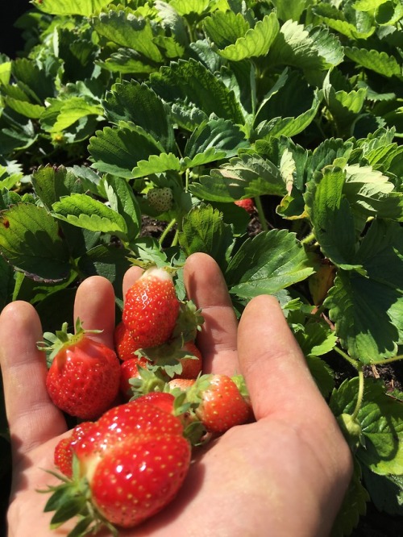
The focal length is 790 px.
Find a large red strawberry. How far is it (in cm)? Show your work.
Location: (122, 469)
Edges: (53, 527), (177, 418)
Size in the image = √((177 - 53)² + (527 - 418)²) = 165 px
True size ≈ 5.2 cm
Distance from the camera = focal length × true size / size in the image = 790 × 5.2 / 165 = 24.9 cm
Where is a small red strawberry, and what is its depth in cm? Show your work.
Location: (81, 373)
Edges: (62, 326), (98, 415)
Size in the image = √((98 - 62)² + (415 - 326)²) = 96 px
True size ≈ 3.6 cm
Distance from the camera = focal length × true size / size in the image = 790 × 3.6 / 96 = 29.6 cm
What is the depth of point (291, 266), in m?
0.319
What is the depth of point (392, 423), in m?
0.312
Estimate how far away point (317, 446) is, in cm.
25.7
